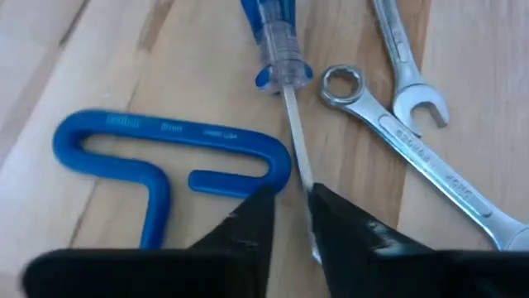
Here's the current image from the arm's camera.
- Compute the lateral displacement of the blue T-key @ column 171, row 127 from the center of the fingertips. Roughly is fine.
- left 0.05 m
